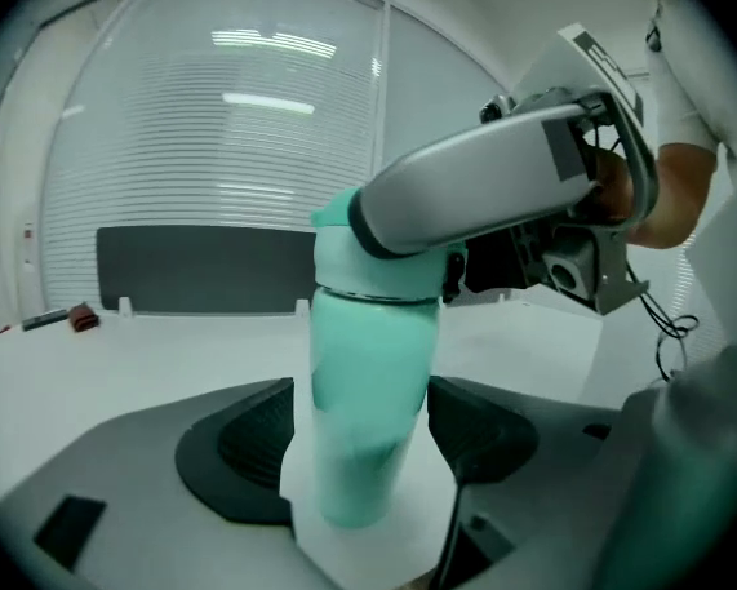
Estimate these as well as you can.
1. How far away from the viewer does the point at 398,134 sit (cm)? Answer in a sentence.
Measured from the camera, the point at 398,134 is 62.3 cm away.
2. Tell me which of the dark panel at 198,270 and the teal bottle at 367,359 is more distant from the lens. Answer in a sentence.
Of the dark panel at 198,270 and the teal bottle at 367,359, the one farther from the camera is the dark panel.
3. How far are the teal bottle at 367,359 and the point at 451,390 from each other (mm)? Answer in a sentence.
Between the teal bottle at 367,359 and the point at 451,390, the distance is 32 mm.
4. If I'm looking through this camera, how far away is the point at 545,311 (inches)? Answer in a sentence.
The range from the camera to the point at 545,311 is 34.7 in.
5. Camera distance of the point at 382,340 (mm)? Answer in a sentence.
From the lens, the point at 382,340 is about 71 mm away.
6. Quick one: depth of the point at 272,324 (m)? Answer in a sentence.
The point at 272,324 appears at a camera distance of 0.501 m.
